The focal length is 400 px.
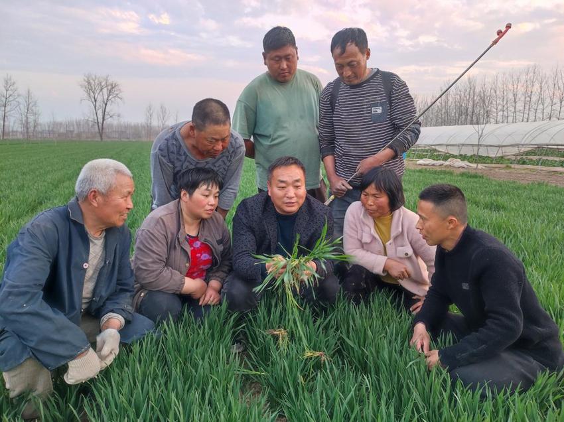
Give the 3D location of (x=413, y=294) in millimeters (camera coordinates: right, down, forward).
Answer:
(895, 569, 2756)

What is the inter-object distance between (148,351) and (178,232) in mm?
829

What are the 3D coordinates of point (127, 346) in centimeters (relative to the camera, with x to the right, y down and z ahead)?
(-80, 70, 210)

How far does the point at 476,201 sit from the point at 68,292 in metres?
6.88

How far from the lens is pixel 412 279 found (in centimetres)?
271

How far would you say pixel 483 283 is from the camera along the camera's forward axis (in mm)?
1746

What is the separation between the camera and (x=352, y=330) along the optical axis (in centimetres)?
212

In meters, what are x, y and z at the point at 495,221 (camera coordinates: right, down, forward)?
(2.52, 0.12, 4.77)

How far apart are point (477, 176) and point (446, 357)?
482 inches

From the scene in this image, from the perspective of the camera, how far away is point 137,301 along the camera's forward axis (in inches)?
95.5

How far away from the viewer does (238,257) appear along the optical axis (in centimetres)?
247

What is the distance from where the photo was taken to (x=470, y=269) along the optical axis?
5.88ft

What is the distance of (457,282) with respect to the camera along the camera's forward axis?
1.93 metres

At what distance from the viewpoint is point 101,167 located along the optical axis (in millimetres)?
1856

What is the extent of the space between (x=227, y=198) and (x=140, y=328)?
1.26m

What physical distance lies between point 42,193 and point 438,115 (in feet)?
157

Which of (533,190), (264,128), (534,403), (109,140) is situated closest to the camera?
(534,403)

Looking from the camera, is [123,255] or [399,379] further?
[123,255]

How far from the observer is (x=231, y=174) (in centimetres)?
307

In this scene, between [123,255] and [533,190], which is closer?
[123,255]

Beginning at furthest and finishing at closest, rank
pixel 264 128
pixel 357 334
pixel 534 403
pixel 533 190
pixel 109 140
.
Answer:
pixel 109 140, pixel 533 190, pixel 264 128, pixel 357 334, pixel 534 403

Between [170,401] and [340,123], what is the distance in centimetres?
237

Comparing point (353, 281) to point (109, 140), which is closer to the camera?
point (353, 281)
